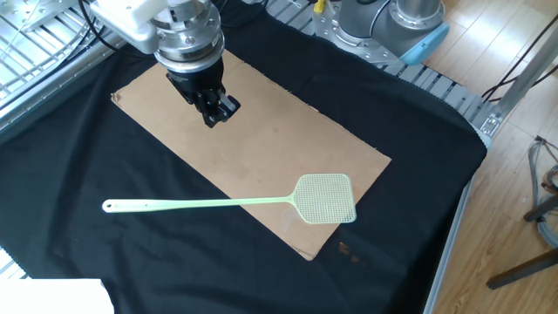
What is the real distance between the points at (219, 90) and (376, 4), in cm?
51.6
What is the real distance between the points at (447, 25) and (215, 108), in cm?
55.1
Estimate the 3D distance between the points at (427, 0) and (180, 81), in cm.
52.0
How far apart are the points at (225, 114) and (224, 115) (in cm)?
0.6
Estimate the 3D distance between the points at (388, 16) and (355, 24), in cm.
10.3
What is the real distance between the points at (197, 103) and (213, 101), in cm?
4.6
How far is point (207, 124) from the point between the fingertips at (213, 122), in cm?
1.2
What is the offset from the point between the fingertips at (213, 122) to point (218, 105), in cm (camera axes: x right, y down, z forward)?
1.5, -2.3, -4.5
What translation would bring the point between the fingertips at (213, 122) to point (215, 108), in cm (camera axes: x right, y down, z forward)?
1.2, -1.7, -5.1
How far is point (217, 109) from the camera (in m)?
0.61
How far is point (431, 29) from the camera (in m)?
0.83
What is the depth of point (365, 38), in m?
0.99
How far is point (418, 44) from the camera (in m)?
0.85
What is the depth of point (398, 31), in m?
0.86
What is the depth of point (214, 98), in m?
0.55
